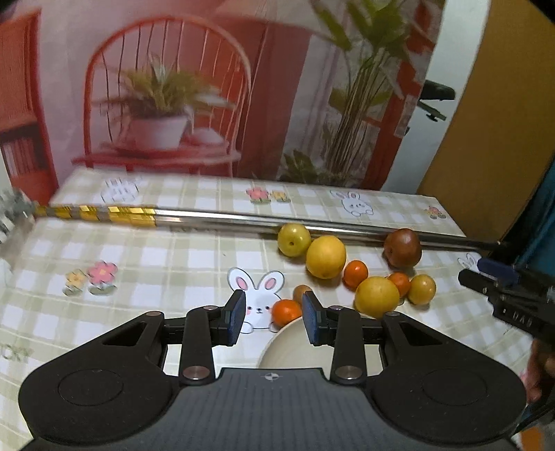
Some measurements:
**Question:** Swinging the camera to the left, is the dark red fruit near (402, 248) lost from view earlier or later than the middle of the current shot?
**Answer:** Earlier.

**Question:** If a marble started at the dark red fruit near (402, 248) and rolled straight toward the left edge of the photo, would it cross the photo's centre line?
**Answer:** Yes.

